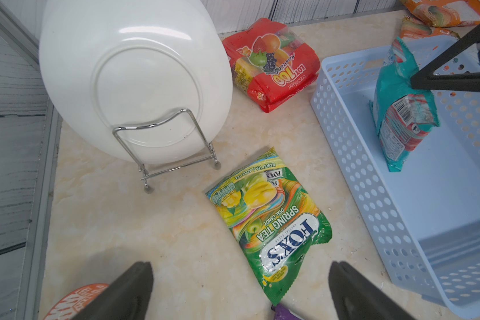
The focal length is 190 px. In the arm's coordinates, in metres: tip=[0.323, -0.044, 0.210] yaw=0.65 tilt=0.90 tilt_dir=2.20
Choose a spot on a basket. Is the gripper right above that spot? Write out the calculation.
Basket: pixel (432, 209)
Spot straight below the gripper: (231, 256)
Offset right in the image ≈ 0.316 m
Offset up in the image ≈ 0.062 m
Image right, in the arm's axes = (cos(yaw), sin(yaw)) = (cos(0.65), sin(0.65)) = (0.796, 0.605)
Image up, in the arm's axes = (-sin(yaw), cos(yaw)) = (-0.605, 0.796)
Move = offset right × image right + offset up × image up = 0.316 × (0.796, 0.605) + 0.062 × (-0.605, 0.796) = (0.214, 0.241) m
New position = tip + move = (0.323, -0.044) + (0.214, 0.241) = (0.537, 0.197) m
Length of the move = √(0.214² + 0.241²) = 0.322 m
Lined up (within 0.02 m)? 0.322 ≥ 0.02, so no
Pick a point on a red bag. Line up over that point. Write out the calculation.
Red bag: pixel (275, 65)
Spot straight below the gripper: (231, 256)
Offset right in the image ≈ 0.077 m
Offset up in the image ≈ 0.290 m
Image right, in the arm's axes = (cos(yaw), sin(yaw)) = (cos(0.65), sin(0.65)) = (0.796, 0.605)
Image up, in the arm's axes = (-sin(yaw), cos(yaw)) = (-0.605, 0.796)
Move = offset right × image right + offset up × image up = 0.077 × (0.796, 0.605) + 0.290 × (-0.605, 0.796) = (-0.114, 0.277) m
New position = tip + move = (0.323, -0.044) + (-0.114, 0.277) = (0.209, 0.233) m
Length of the move = √((-0.114)² + 0.277²) = 0.300 m
Already lined up (within 0.02 m)? 0.300 ≥ 0.02, so no
